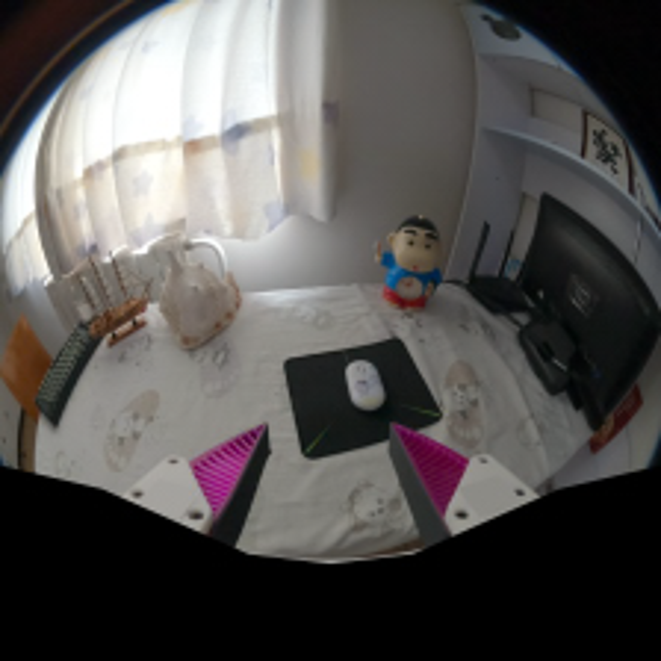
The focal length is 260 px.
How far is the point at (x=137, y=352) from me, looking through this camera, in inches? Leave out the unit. 18.5
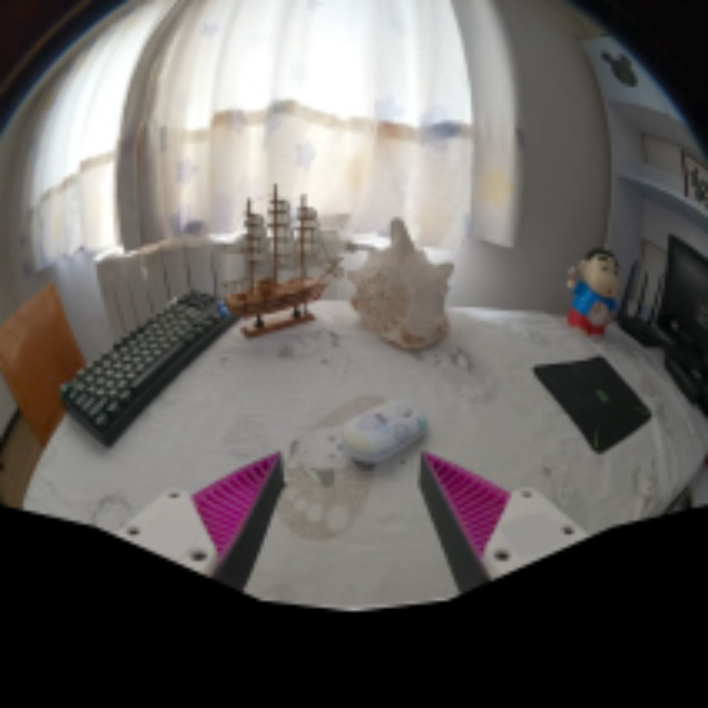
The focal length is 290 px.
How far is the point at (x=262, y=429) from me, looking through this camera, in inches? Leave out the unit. 12.0
